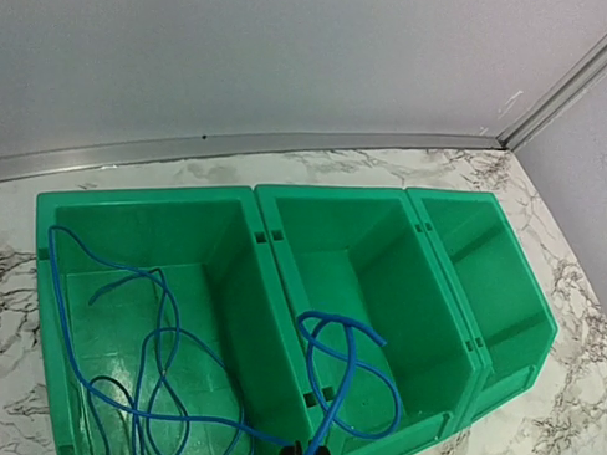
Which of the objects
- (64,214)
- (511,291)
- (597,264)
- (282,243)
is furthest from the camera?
(597,264)

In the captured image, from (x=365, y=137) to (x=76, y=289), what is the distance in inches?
13.15

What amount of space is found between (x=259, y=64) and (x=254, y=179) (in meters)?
0.097

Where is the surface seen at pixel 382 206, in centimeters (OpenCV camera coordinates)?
(5.6, -1.5, 29.5)

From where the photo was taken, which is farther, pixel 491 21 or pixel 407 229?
pixel 491 21

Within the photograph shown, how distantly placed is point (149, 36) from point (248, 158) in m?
0.144

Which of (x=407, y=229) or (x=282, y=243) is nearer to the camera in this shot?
(x=282, y=243)

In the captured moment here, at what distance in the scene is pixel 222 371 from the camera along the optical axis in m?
0.252

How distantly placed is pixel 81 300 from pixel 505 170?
22.72 inches

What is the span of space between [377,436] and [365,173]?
0.872 feet

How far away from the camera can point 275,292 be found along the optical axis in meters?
0.211

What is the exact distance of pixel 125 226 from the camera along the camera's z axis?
0.216 m

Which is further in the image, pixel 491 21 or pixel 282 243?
pixel 491 21

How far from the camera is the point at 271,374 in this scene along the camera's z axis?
21.0 centimetres

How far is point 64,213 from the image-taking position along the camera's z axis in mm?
187

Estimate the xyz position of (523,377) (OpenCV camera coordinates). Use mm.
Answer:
(190, 127, 312)

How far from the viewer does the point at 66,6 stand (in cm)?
20.0

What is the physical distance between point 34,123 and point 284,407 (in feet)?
0.860

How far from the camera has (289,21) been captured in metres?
0.291

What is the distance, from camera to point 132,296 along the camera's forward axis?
25.2cm

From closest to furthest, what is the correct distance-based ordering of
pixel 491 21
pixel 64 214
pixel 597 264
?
pixel 64 214 → pixel 491 21 → pixel 597 264

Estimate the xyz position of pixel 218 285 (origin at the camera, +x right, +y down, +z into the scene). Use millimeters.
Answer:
(-56, 38, 270)

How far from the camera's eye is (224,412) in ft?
0.784
